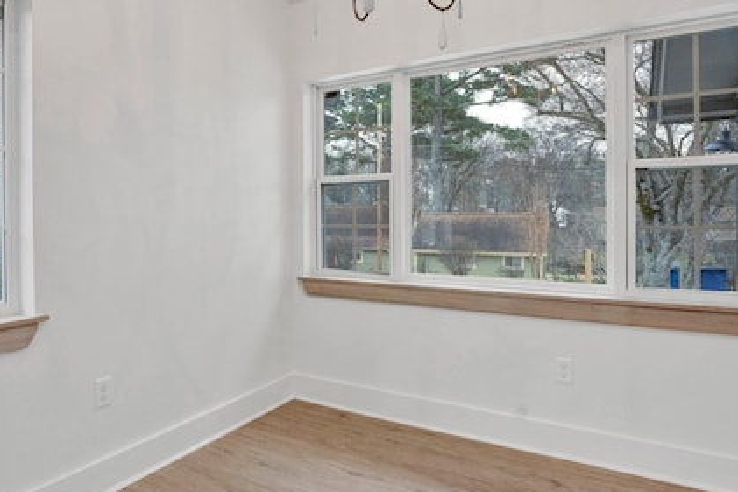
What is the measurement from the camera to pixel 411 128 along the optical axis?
3173mm

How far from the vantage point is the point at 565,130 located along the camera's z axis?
2.79m

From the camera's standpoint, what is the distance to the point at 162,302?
2.50m

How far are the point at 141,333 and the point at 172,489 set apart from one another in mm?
700

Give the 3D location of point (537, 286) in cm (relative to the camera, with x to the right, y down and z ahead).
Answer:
(88, 21, 289)

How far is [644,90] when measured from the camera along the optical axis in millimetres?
2628

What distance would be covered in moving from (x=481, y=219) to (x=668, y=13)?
1292 millimetres

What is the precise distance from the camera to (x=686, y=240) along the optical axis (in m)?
2.57

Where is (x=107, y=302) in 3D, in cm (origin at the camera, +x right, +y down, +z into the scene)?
(-116, 25, 223)

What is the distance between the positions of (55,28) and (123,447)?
1.82 m

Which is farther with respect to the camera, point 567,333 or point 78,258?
point 567,333

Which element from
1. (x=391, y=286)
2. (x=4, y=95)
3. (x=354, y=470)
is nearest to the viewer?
(x=4, y=95)

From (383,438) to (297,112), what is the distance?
2.05 metres

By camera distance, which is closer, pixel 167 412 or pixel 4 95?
pixel 4 95

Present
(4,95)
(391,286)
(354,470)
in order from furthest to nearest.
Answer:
(391,286) → (354,470) → (4,95)

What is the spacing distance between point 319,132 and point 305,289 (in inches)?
41.4

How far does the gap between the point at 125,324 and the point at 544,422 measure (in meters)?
2.12

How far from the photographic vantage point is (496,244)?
2.99 meters

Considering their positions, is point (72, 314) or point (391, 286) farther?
point (391, 286)

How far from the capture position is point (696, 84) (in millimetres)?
2523

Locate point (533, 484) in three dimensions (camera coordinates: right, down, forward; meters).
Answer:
(0.73, 1.07, 2.49)

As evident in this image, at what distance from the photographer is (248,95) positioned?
9.83ft

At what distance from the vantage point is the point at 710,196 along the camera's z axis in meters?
2.52
